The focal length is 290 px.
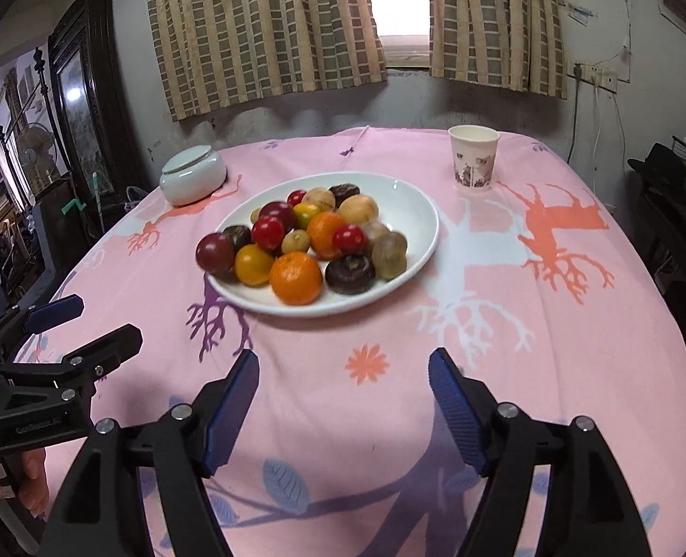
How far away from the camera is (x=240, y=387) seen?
9.4 centimetres

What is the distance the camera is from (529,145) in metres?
0.448

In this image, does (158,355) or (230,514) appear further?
(158,355)

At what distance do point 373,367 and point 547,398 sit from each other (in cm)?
13.6

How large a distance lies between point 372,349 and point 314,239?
0.383ft

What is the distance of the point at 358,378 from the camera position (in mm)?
203

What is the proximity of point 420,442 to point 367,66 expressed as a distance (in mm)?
997

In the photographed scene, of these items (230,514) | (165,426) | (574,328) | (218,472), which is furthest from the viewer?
(574,328)

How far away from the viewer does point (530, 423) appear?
0.063m

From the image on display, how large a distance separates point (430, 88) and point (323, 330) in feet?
3.148

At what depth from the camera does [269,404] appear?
0.194 m

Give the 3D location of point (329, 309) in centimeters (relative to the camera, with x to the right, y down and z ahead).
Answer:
(-1.0, 2.3, 21.1)

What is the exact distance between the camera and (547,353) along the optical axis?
180 mm

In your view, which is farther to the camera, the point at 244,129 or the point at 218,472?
the point at 244,129

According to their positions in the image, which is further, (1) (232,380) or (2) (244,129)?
(2) (244,129)

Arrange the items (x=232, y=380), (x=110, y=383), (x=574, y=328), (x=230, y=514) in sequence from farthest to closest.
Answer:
(x=110, y=383)
(x=574, y=328)
(x=230, y=514)
(x=232, y=380)

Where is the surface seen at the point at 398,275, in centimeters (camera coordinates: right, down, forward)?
(4.6, -0.3, 23.9)

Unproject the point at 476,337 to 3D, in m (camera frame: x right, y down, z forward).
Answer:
(0.105, 0.047, 0.207)

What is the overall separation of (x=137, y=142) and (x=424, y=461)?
69.10 inches

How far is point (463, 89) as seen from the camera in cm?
77.6

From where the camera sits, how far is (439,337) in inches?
8.51

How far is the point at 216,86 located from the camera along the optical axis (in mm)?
865
